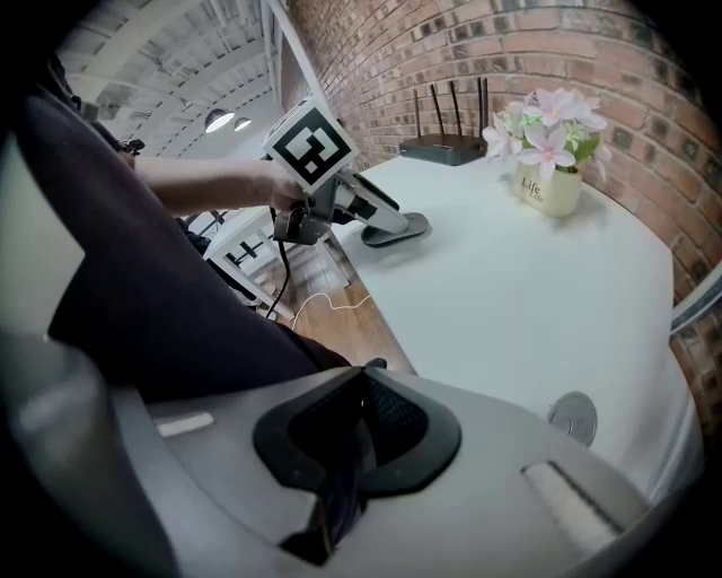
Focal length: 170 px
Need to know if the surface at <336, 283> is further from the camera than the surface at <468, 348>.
Yes.
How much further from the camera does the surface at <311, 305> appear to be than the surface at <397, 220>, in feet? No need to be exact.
4
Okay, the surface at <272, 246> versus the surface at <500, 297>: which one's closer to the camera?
surface at <500, 297>
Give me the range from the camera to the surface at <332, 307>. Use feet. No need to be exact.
4
